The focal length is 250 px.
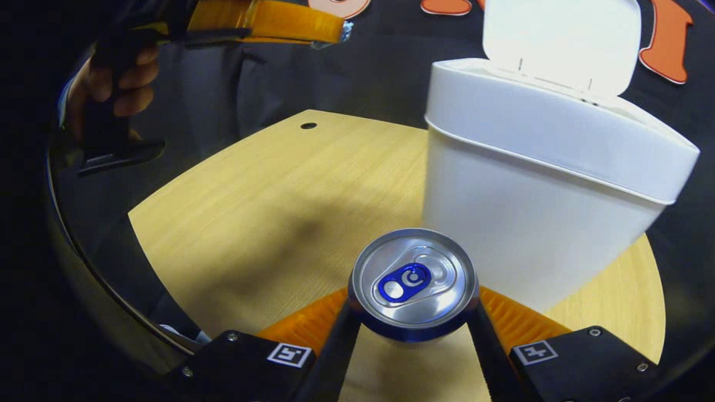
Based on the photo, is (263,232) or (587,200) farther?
(263,232)

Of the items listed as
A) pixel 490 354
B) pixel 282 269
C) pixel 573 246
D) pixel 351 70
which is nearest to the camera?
pixel 490 354

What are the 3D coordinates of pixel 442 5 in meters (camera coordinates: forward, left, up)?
(0.350, -0.155, 0.484)

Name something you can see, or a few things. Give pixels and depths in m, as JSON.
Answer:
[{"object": "bin", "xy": [546, 193], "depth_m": 0.119}, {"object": "desktop", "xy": [268, 201], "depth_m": 0.476}, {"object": "pop can", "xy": [413, 282], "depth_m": 0.116}]

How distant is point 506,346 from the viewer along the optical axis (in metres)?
0.071

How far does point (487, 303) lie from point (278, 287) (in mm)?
290

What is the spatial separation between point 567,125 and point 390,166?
45.5cm

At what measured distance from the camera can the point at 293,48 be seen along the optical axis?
26.67 inches

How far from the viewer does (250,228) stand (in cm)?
42.0

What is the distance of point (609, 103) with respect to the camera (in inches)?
5.82

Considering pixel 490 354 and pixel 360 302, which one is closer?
pixel 490 354

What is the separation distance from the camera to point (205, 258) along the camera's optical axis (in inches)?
14.42

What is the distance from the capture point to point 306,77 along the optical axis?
2.545ft

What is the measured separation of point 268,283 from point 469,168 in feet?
1.046

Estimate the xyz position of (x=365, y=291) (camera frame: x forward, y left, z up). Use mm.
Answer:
(118, -2, -52)

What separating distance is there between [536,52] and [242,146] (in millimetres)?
758

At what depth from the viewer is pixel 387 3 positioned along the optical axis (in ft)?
1.352

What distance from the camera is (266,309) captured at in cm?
29.5
